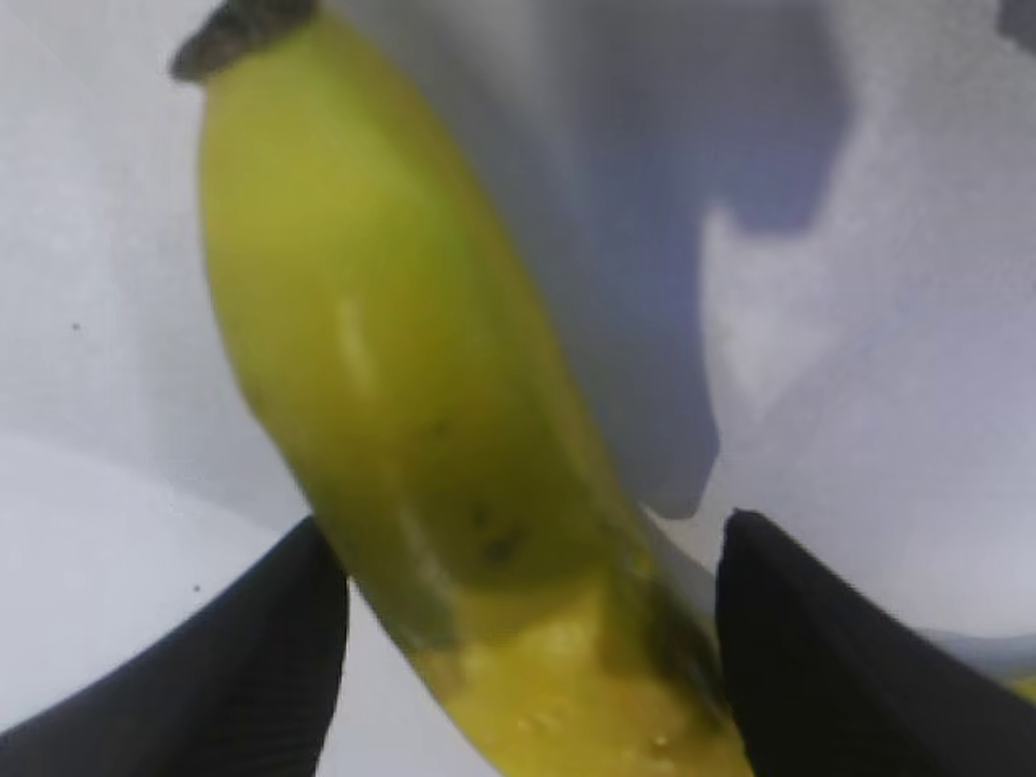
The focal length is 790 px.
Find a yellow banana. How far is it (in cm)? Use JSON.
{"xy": [397, 363], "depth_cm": 7.4}
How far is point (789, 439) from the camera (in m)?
0.12
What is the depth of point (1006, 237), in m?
0.11
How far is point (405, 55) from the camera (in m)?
0.09
